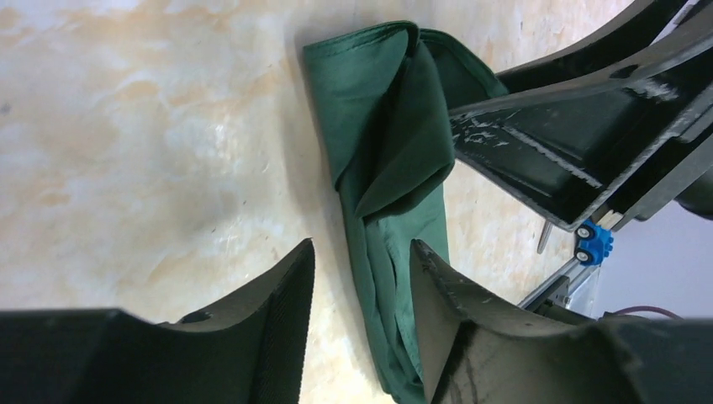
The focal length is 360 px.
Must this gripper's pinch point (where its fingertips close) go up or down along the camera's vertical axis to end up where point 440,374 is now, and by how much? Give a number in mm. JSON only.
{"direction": "down", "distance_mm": 25}

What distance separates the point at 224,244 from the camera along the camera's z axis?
0.17 meters

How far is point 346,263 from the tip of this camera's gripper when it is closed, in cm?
7.7

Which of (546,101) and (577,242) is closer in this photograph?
(546,101)

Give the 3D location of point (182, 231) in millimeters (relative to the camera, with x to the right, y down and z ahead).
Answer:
(-75, 12, 151)

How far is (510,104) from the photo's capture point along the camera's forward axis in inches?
6.12

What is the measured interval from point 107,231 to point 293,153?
84 mm

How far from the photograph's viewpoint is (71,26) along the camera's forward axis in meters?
0.11

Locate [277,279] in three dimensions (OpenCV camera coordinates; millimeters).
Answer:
(-23, 21, 100)

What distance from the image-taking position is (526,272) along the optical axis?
443 mm

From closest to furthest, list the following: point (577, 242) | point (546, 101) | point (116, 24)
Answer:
point (116, 24) → point (546, 101) → point (577, 242)

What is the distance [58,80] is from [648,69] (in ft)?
0.65

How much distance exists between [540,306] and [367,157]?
397mm

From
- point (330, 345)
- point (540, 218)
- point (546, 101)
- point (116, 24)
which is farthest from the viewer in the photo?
point (540, 218)

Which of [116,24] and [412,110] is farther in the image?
[412,110]

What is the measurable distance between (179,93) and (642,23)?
0.20m

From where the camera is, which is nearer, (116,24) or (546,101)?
(116,24)

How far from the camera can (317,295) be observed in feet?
0.69

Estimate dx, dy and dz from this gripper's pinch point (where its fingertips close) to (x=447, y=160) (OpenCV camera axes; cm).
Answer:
(3.6, -3.7, 0.3)

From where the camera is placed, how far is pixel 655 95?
13.6 centimetres

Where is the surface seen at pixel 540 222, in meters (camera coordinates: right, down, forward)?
(0.214, 0.025, 0.436)

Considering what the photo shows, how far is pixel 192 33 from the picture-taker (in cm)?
13.8

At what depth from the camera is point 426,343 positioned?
110mm

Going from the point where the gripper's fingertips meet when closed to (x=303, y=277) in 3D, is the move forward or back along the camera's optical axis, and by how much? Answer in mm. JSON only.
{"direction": "back", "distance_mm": 28}

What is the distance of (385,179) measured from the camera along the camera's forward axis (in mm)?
169

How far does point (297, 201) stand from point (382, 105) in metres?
0.07
